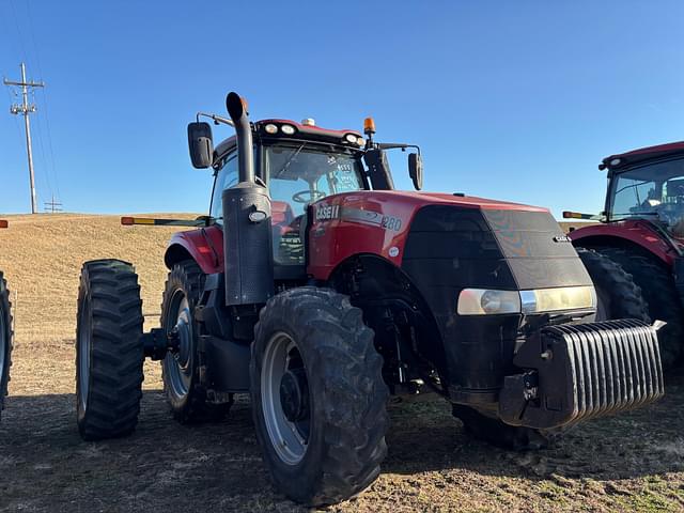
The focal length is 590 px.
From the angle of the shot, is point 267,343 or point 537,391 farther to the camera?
point 267,343

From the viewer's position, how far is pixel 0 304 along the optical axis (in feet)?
14.4

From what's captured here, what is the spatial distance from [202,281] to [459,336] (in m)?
2.56

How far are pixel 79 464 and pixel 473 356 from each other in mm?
2697

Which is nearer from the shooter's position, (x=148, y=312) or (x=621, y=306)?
(x=621, y=306)

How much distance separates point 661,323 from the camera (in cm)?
310

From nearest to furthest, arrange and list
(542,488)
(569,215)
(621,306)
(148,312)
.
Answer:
(542,488)
(621,306)
(569,215)
(148,312)

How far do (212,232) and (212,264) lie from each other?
1.29 ft

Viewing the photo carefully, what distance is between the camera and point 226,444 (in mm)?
4223

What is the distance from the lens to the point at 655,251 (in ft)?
19.0

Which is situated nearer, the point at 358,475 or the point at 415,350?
the point at 358,475

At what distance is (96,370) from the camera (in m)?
4.23

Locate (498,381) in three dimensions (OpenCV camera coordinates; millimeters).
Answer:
(761, 605, 2844)

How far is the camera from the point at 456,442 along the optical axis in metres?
3.98

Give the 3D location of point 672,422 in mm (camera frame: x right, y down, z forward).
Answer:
(2459, 1235, 4352)

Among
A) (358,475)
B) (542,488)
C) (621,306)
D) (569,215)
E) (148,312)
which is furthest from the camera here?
(148,312)

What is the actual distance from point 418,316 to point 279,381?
2.96ft

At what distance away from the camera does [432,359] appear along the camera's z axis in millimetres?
3121

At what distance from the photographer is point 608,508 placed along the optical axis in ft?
9.43

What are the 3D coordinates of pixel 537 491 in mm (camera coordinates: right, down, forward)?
(1033, 1242, 3100)

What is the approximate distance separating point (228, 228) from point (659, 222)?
4697mm

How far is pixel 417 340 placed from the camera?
3.20 meters

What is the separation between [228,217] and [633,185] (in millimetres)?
5029
